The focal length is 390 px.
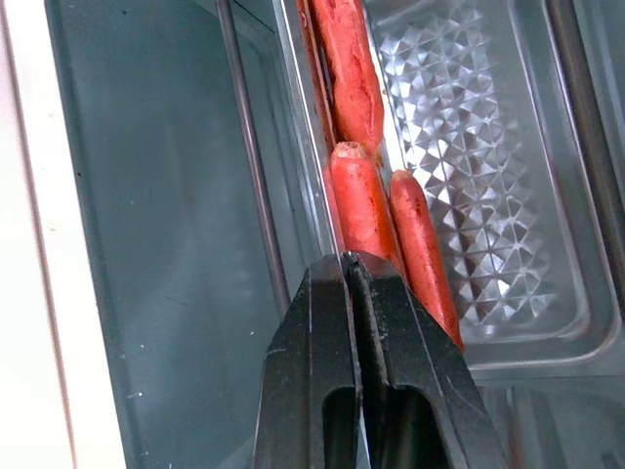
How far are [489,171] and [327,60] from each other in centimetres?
13.8

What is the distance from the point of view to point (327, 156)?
0.369 feet

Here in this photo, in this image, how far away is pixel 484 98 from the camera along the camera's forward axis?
21.7 cm

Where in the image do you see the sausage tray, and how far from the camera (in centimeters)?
(312, 146), 11.2 centimeters

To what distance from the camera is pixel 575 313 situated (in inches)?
7.69

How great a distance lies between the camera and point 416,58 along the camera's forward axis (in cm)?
23.3

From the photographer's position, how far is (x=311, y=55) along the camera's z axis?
0.118 meters

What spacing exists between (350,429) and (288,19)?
0.113 m

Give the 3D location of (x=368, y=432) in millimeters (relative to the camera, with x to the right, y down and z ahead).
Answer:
(10, 33, 63)

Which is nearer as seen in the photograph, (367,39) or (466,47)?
(367,39)

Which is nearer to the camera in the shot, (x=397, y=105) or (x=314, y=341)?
(x=314, y=341)

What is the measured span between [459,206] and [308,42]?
5.74 inches

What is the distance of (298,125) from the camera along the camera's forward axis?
0.377ft

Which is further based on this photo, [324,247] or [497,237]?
[497,237]

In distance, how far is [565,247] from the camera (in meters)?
0.197

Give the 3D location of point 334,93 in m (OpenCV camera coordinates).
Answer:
(0.008, -0.043, 0.119)

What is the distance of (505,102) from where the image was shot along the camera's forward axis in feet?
0.695
